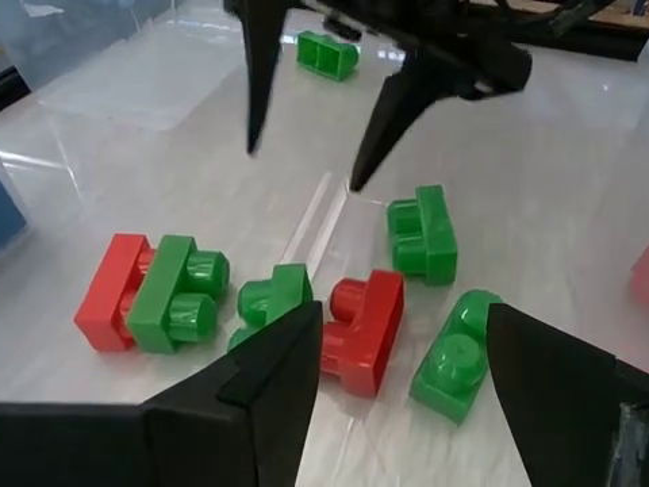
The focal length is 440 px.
What's the distance from my viewpoint to pixel (168, 81)?
47.2 cm.

Let me know the depth of pixel (148, 99).
44.6 cm.

i need the depth for pixel (91, 119)
42.2 cm.

